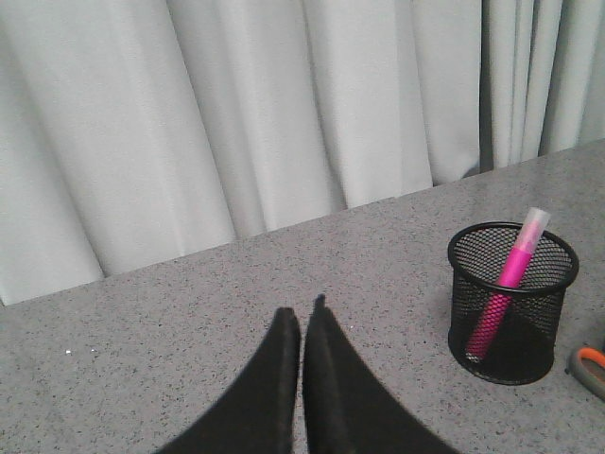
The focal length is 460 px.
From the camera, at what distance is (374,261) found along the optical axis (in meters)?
0.522

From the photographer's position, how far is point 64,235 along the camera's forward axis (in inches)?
20.15

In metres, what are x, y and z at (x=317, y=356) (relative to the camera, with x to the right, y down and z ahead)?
(0.003, 0.028, 0.088)

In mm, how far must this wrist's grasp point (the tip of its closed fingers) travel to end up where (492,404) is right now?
298

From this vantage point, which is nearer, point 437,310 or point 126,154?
point 437,310

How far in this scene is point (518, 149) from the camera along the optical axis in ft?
2.302

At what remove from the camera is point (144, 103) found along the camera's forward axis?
0.457m

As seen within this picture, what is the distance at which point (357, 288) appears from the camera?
0.485 metres

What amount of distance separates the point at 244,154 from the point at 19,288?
0.290 meters

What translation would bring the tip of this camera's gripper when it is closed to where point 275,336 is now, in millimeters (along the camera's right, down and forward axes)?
(-5, -7, -22)

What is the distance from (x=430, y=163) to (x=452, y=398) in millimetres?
368

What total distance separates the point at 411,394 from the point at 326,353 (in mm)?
313

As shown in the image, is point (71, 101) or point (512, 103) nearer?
point (71, 101)

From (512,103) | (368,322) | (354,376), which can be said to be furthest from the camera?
(512,103)

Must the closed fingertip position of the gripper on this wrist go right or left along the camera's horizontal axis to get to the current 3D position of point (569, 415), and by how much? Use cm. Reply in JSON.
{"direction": "right", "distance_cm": 19.1}

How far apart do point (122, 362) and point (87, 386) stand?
0.033 m

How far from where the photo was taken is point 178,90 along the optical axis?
1.553 feet

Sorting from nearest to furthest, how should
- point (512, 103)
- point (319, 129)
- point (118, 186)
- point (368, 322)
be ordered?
point (368, 322)
point (118, 186)
point (319, 129)
point (512, 103)

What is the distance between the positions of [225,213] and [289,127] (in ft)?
0.430

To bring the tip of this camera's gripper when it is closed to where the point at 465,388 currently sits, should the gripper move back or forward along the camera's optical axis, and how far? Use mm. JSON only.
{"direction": "forward", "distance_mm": 250}

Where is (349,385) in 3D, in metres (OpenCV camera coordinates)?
(0.008, 0.029, 0.078)

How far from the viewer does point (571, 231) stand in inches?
20.81

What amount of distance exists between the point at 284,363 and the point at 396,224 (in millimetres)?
512

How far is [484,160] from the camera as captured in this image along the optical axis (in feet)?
2.363

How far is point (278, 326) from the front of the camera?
0.099 m

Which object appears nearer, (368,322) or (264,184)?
(368,322)

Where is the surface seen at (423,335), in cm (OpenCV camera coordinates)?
(10.8, 11.3, 41.8)
